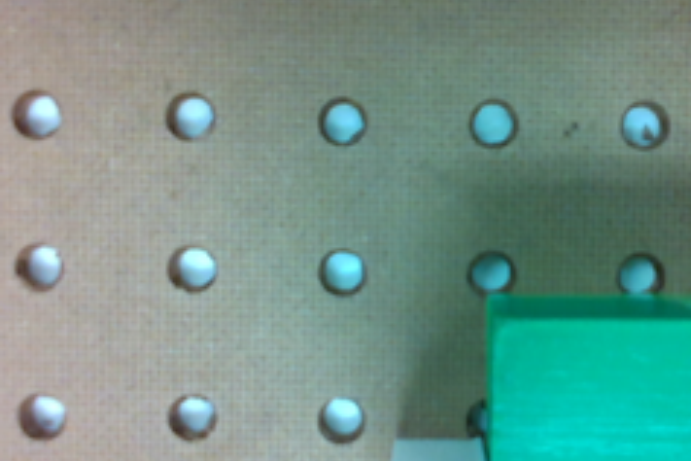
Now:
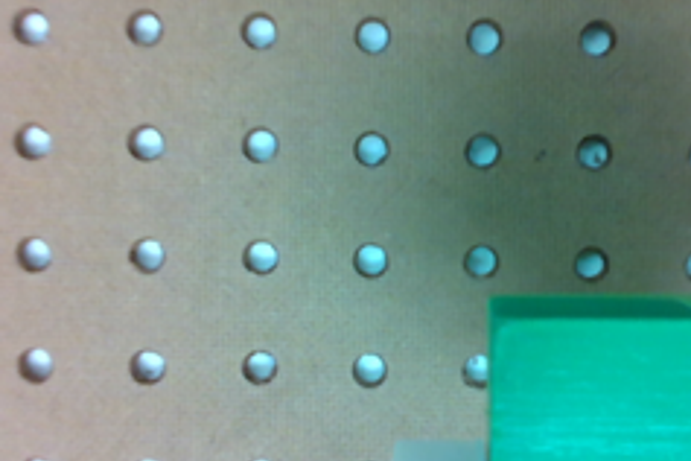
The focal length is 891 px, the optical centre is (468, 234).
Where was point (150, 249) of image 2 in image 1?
[43, 258]
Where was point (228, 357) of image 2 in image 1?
[150, 404]
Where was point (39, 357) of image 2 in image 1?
out of view
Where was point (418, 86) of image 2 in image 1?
[405, 35]
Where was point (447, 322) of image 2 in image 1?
[446, 355]
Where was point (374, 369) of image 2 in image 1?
[348, 416]
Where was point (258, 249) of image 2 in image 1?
[189, 257]
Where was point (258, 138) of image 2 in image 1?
[187, 107]
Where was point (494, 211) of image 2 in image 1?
[508, 205]
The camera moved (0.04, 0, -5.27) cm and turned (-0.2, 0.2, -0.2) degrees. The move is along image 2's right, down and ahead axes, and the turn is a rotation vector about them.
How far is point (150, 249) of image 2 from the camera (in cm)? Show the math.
Same point in image 1: (43, 258)
Lens distortion: small
With the camera's turn undone = (43, 258) rotated by (0.2, -0.2, 0.2) degrees = (39, 253)
Parallax in x = 39 − 150 = -111 px
Pixels from centre = 39 − 468 = -429 px
Depth = (focal length × move right − pixels from centre × move ahead) ÷ parallax = (891 × 0.04 − (-429) × (-5.27)) ÷ (-111) = (35.64 − 2260.83) ÷ (-111) = -2225.19 ÷ (-111) = 20.0 cm
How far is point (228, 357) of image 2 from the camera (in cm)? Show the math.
Same point in image 1: (150, 404)
Lens distortion: small
With the camera's turn undone = (150, 404) rotated by (0.2, -0.2, 0.2) degrees = (146, 400)
Parallax in x = 146 − 228 = -82 px
Pixels from centre = 146 − 468 = -322 px
Depth = (focal length × move right − pixels from centre × move ahead) ÷ parallax = (891 × 0.04 − (-322) × (-5.27)) ÷ (-82) = (35.64 − 1696.94) ÷ (-82) = -1661.3 ÷ (-82) = 20.3 cm
